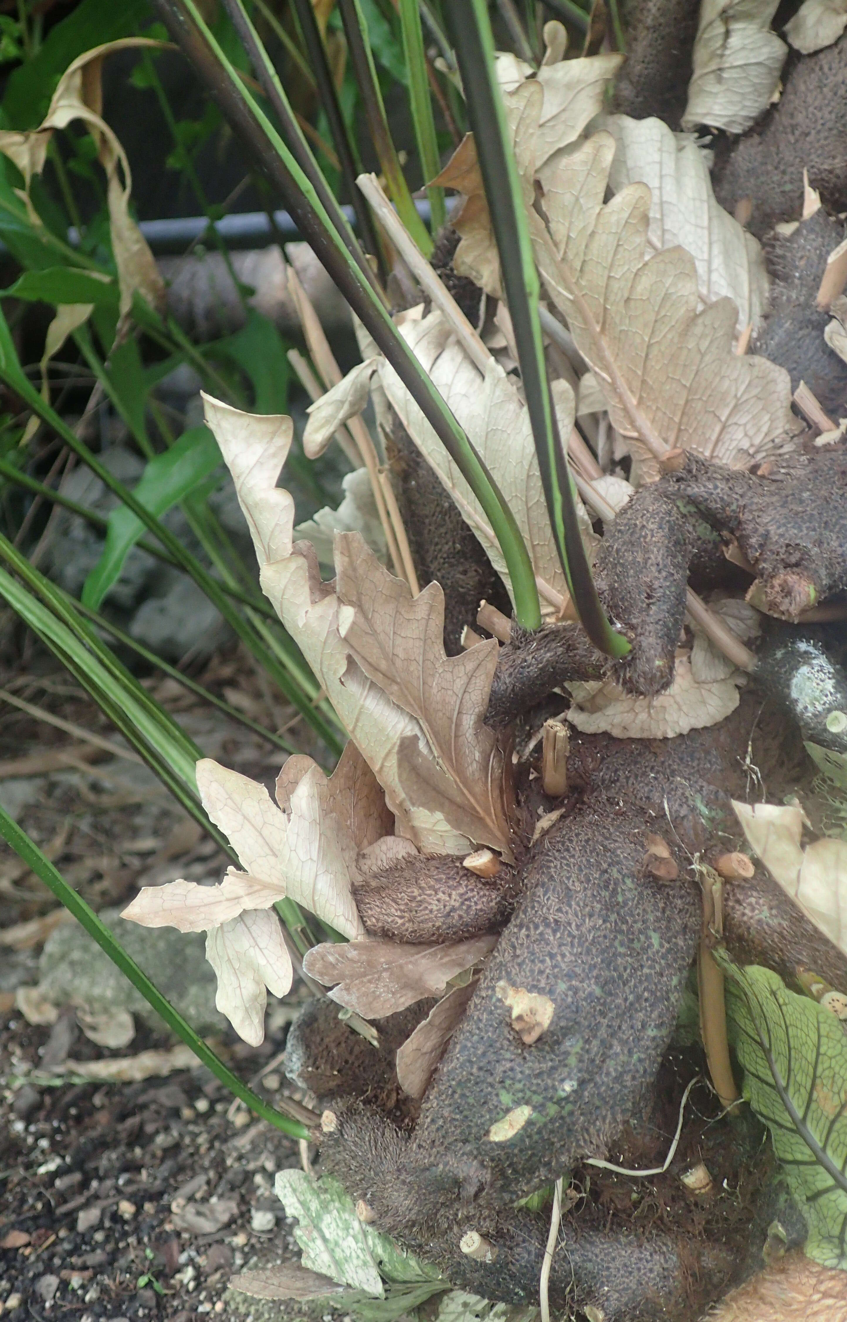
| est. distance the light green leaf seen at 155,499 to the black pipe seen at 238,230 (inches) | 11.3 |
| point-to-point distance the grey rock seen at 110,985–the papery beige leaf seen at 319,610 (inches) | 20.5 |
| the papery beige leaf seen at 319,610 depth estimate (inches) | 21.9 |
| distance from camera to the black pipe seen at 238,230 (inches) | 39.8 |
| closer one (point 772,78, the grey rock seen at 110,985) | point 772,78 |
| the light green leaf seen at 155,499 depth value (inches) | 33.3 |
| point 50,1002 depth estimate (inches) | 38.0 |
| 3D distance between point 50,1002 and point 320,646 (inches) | 21.0 |
